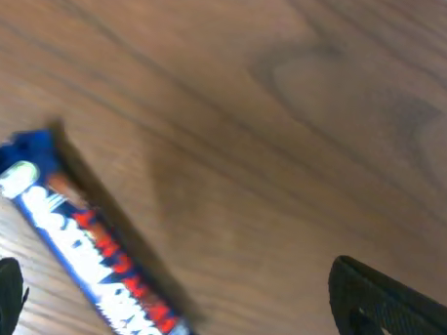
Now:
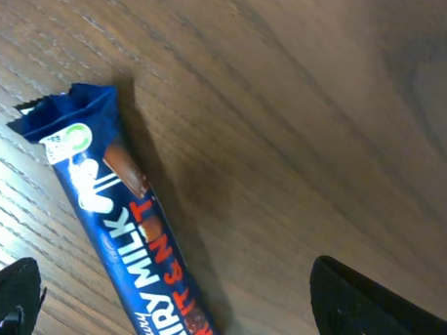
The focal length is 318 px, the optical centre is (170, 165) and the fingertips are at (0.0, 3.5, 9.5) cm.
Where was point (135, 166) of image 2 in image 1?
[74, 186]
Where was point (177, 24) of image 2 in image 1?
[89, 77]
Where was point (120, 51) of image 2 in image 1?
[49, 103]
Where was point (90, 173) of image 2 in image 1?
[40, 198]
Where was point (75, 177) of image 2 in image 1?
[28, 203]
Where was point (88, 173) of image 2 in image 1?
[38, 198]
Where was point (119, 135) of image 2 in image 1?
[58, 164]
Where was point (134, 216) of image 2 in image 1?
[79, 223]
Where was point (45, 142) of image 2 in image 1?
out of view
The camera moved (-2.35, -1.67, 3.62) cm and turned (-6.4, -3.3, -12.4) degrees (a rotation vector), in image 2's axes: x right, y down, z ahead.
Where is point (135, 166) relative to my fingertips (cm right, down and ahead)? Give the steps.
Match in image 1: (74, 186)
Lens distortion: small
Corrected for the turn = (74, 186) rotated by (6.4, 3.3, 12.4) degrees = (95, 132)
Parallax in x = 95 - 135 = -40 px
Pixels from centre = 95 - 170 = -75 px
Depth = (focal length * move right - pixels from centre * move ahead) / parallax = (318 * (-2.35) - (-75) * 3.62) / (-40) = (-747.3 - (-271.5)) / (-40) = -475.8 / (-40) = 11.9 cm
Right of the camera = (x - centre x) * depth / focal length = (135 - 170) * 11.9 / 318 = -1.3 cm
Down from the camera = (y - centre y) * depth / focal length = (166 - 165) * 11.9 / 318 = 0.0 cm
From the fingertips = (right, down, depth) - fingertips = (-1.3, 0.0, 11.9) - (0.0, 3.5, 9.5) = (-1.3, -3.5, 2.4) cm
Is that point where the fingertips would close? no
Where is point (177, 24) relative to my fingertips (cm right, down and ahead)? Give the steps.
Match in image 1: (89, 77)
Lens distortion: small
Corrected for the turn = (89, 77) rotated by (6.4, 3.3, 12.4) degrees = (130, 25)
Parallax in x = 130 - 177 = -47 px
Pixels from centre = 130 - 170 = -40 px
Depth = (focal length * move right - pixels from centre * move ahead) / parallax = (318 * (-2.35) - (-40) * 3.62) / (-47) = (-747.3 - (-144.8)) / (-47) = -602.5 / (-47) = 12.8 cm
Right of the camera = (x - centre x) * depth / focal length = (177 - 170) * 12.8 / 318 = 0.3 cm
Down from the camera = (y - centre y) * depth / focal length = (24 - 165) * 12.8 / 318 = -5.7 cm
From the fingertips = (right, down, depth) - fingertips = (0.3, -5.7, 12.8) - (0.0, 3.5, 9.5) = (0.3, -9.2, 3.3) cm
Is that point where the fingertips would close? no
